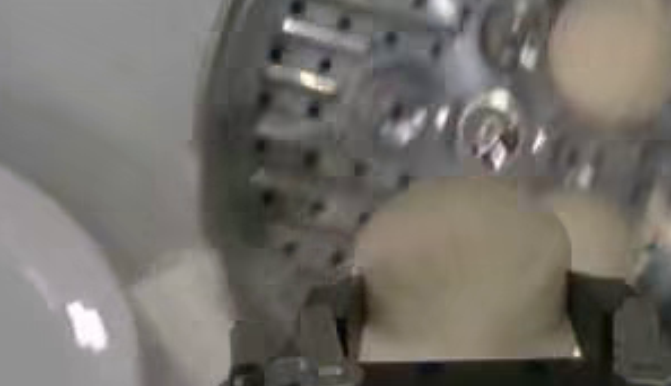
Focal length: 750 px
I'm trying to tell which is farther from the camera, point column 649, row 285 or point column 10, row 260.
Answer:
point column 10, row 260
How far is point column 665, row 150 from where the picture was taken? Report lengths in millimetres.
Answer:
389 mm
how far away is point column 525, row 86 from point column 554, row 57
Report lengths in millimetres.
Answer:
24 mm
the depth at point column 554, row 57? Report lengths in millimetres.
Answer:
371 mm
